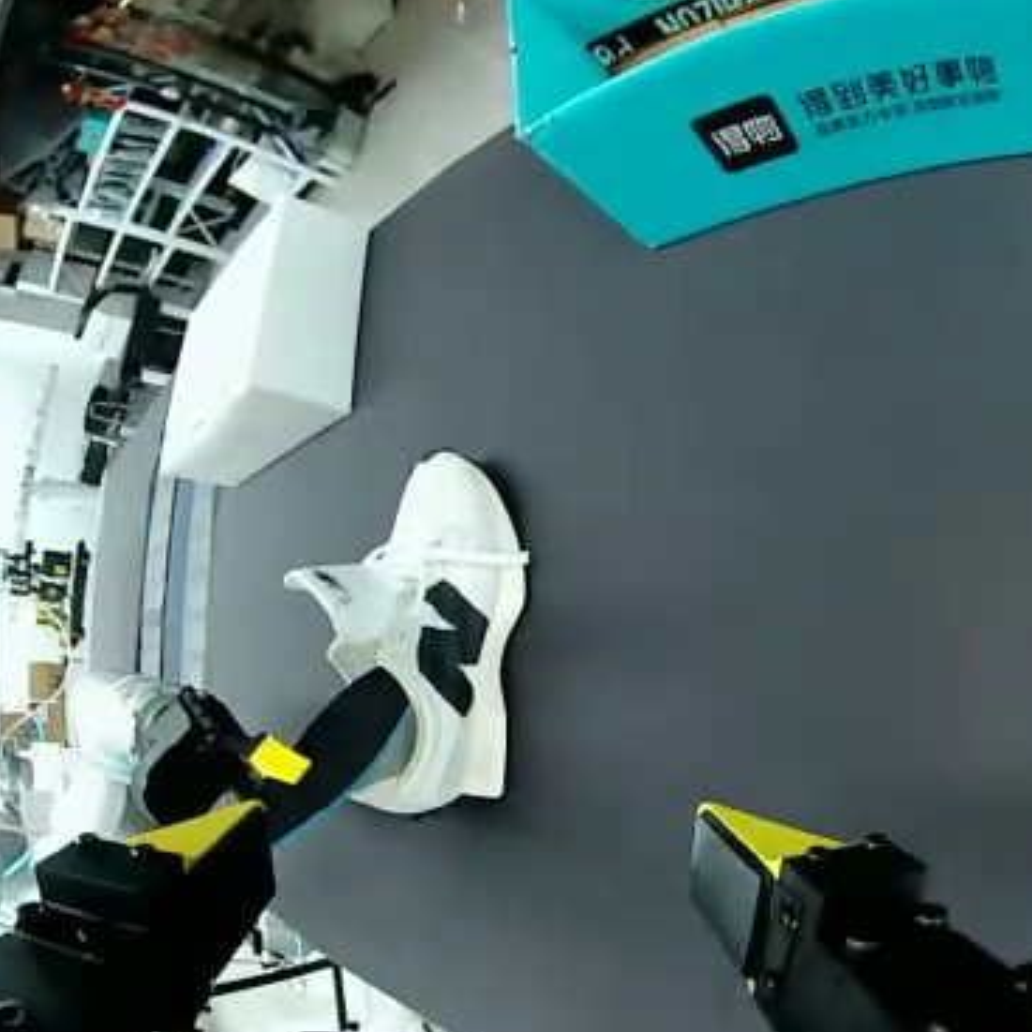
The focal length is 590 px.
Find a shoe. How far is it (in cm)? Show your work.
Location: (431, 603)
Edges: (336, 666), (521, 608)
Size in pixels = √((521 − 336)² + (666 − 608)²) = 194 px
Real size ≈ 14.7 cm
Depth = focal length × real size ÷ size in pixels = 590 × 14.7 ÷ 194 = 44.7 cm
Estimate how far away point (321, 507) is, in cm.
70.7
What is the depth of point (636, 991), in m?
0.351
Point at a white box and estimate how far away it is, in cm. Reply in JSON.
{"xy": [262, 378], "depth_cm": 59.2}
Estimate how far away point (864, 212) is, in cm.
27.1
